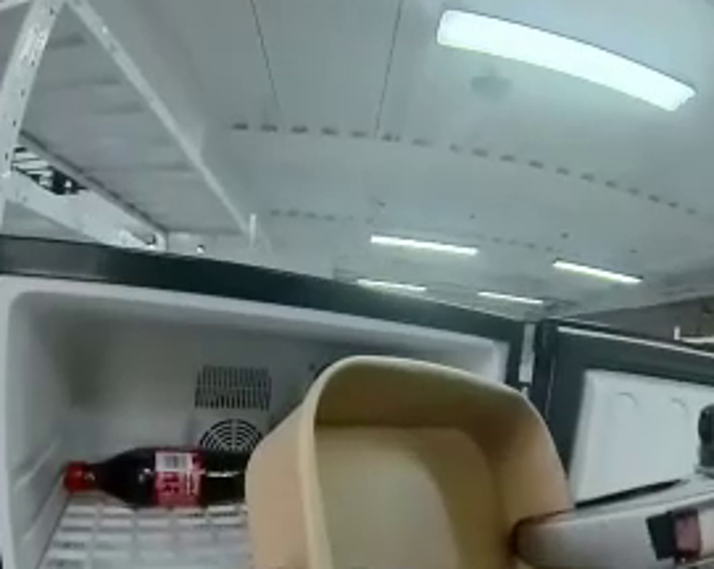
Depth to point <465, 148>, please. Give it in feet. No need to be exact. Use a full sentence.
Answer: Along the camera's viewing axis, point <465, 148> is 10 feet out.
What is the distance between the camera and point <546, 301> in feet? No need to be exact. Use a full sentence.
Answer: In this image, the depth of point <546, 301> is roughly 17 feet.
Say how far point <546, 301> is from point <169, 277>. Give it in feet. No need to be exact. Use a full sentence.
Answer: Point <546, 301> and point <169, 277> sit about 18 feet from each other.
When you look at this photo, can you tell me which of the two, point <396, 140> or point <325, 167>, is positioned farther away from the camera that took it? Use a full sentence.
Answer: Between point <396, 140> and point <325, 167>, the one lying at greater depth is point <325, 167>.
